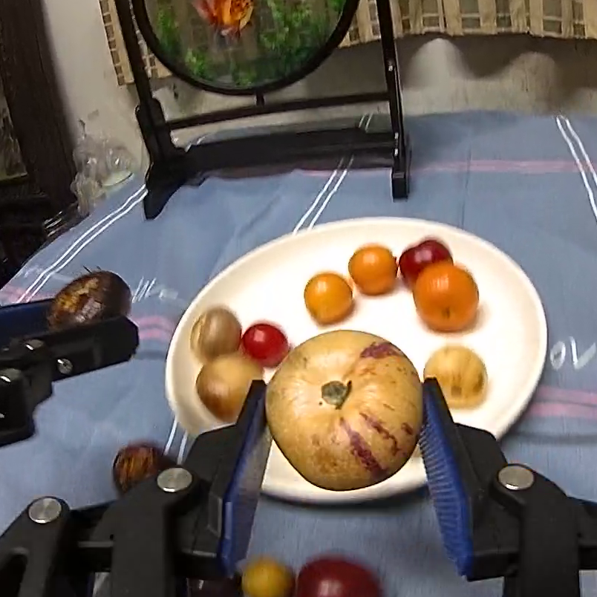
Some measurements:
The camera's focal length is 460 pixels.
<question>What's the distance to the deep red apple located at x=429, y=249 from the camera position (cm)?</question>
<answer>33.3 cm</answer>
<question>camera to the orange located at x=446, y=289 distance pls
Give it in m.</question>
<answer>0.295 m</answer>
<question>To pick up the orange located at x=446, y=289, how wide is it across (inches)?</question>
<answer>1.7 in</answer>
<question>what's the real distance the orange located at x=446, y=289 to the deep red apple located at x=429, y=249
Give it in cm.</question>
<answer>4.8 cm</answer>
